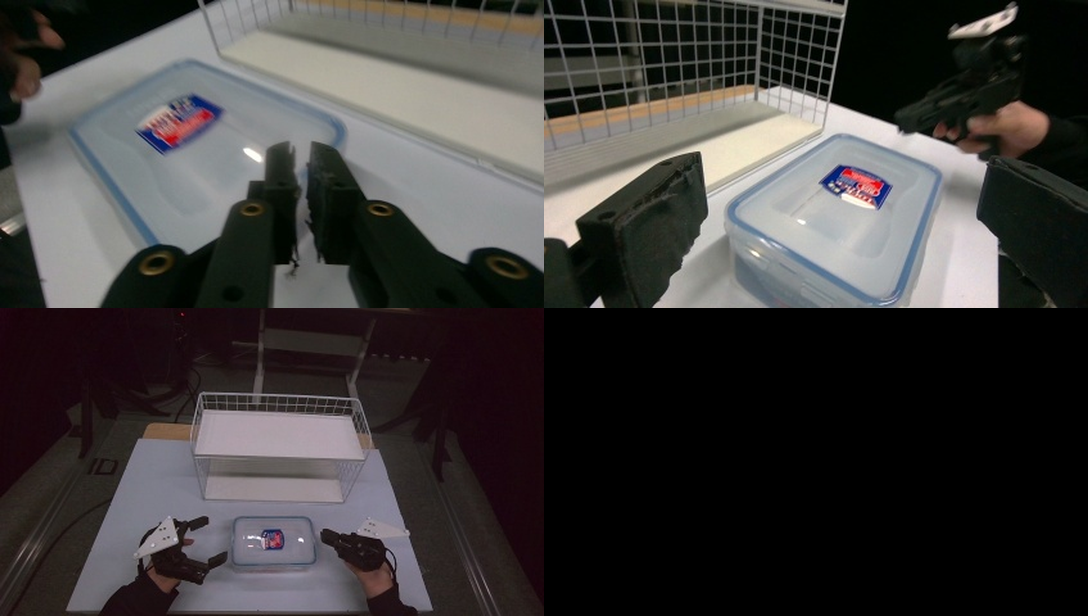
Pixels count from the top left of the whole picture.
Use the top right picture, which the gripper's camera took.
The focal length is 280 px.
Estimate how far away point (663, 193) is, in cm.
6.8
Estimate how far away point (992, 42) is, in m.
0.283
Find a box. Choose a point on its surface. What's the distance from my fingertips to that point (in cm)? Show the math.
Where the fingertips would meet: at (840, 172), depth ≈ 11.4 cm
Box: at (835, 213), depth ≈ 19.7 cm
Forward = object depth - fingertip depth = 19.7 - 11.4 = 8.3 cm
Right of the fingertips ≈ 0.4 cm
Down from the fingertips ≈ 3.5 cm
Distance = sqrt(forward^2 + right^2 + down^2) = sqrt(8.3^2 + 0.4^2 + 3.5^2) = 9.0 cm
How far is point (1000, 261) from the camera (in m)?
0.274
